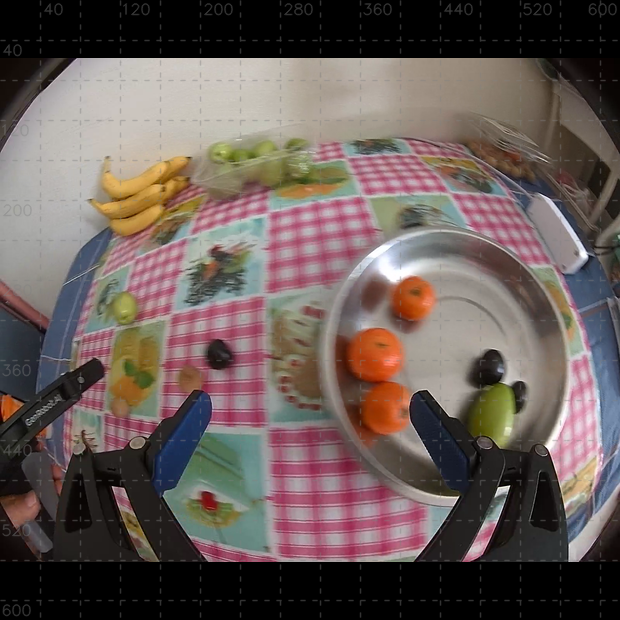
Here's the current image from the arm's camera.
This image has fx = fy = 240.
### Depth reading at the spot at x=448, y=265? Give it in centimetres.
20.1 cm

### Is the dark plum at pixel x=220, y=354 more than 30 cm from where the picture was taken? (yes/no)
no

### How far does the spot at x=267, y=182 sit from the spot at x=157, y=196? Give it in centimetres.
21.0 cm

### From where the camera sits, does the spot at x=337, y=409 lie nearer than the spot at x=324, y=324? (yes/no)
yes

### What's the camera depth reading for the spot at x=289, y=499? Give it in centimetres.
15.3 cm

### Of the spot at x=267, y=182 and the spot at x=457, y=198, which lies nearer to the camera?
the spot at x=457, y=198

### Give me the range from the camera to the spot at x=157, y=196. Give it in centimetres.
31.4 cm

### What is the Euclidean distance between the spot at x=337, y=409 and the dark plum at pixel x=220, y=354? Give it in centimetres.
11.2 cm

